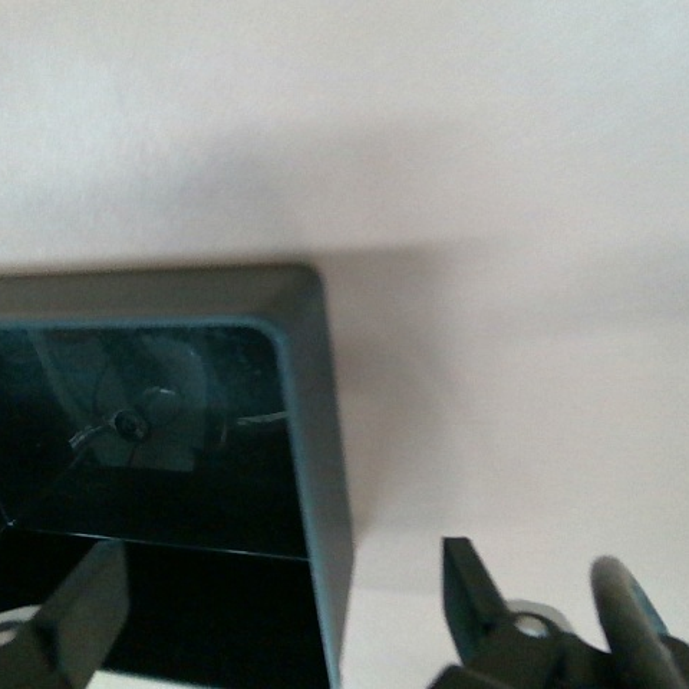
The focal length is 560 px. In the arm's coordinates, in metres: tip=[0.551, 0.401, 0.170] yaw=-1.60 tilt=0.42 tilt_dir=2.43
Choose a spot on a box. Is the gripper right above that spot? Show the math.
Box: pixel (45, 415)
Where the gripper would land: (381, 324)
Gap right in the picture ≈ -0.227 m
Gap up in the picture ≈ -0.080 m
Picture right, in the arm's axes = (cos(yaw), sin(yaw)) = (cos(-1.60), sin(-1.60)) = (-0.029, -1.000)
Picture up, in the arm's axes = (-sin(yaw), cos(yaw)) = (1.000, -0.029)
Move = gap right × picture right + gap up × picture up = -0.227 × (-0.029, -1.000) + (-0.080) × (1.000, -0.029) = (-0.073, 0.229) m
Goal = tip + move = (0.551, 0.401) + (-0.073, 0.229) = (0.478, 0.630) m
Length of the move = √((-0.073)² + 0.229²) = 0.240 m
Lined up (within 0.02 m)? 0.240 ≥ 0.02, so no
